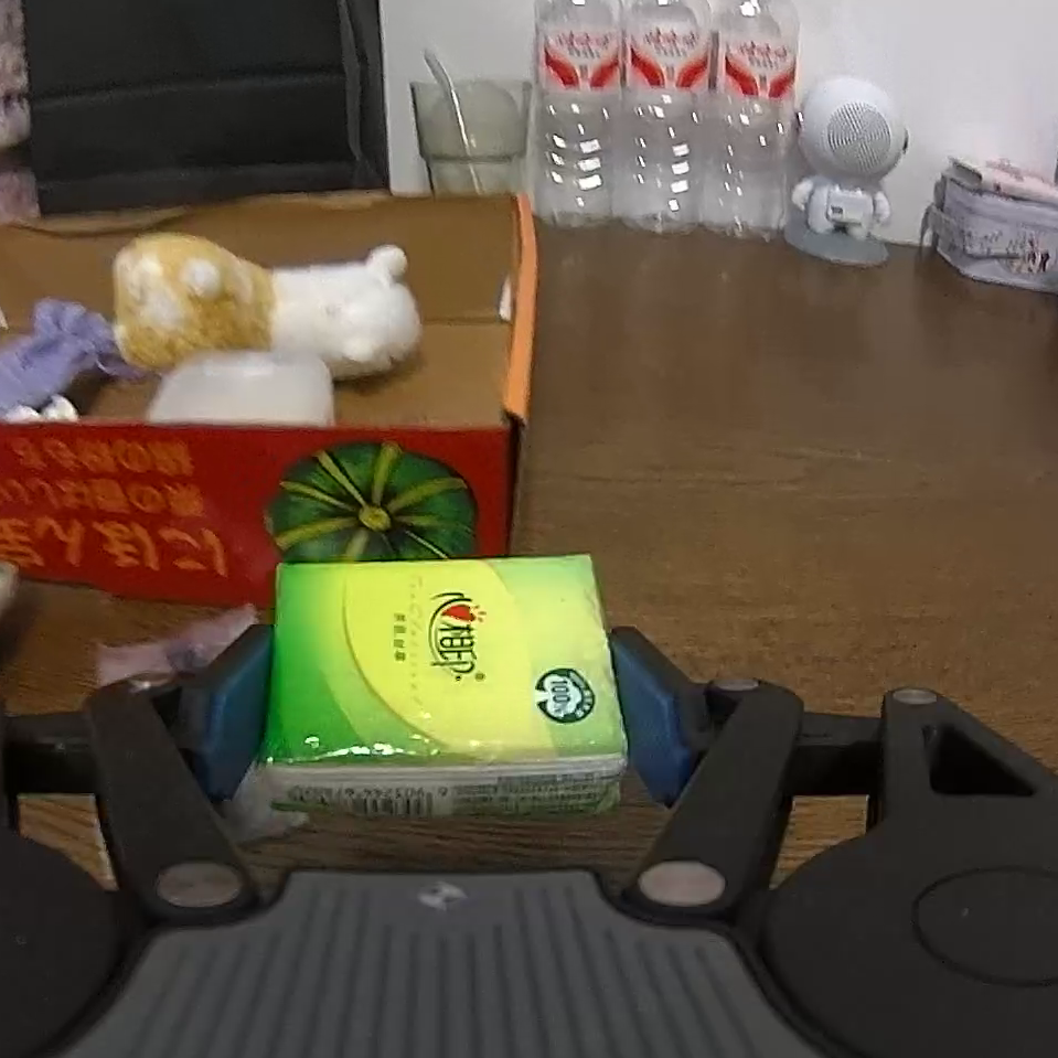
Which is at less depth: the green tissue pack at (427, 686) or the lilac cloth pouch at (71, 343)? the green tissue pack
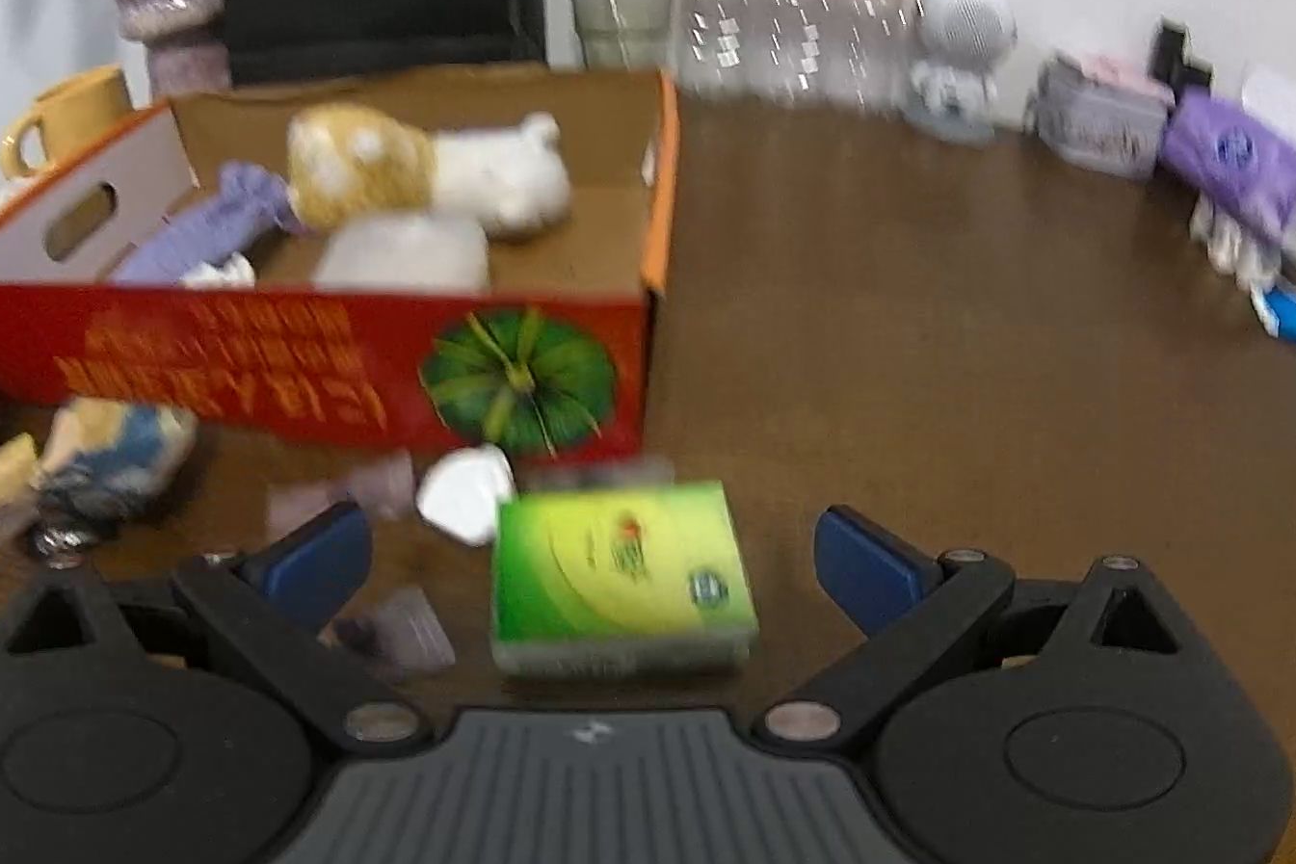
Which is at less depth: the yellow-and-white plush toy at (355, 158) or the box at (606, 584)? the box
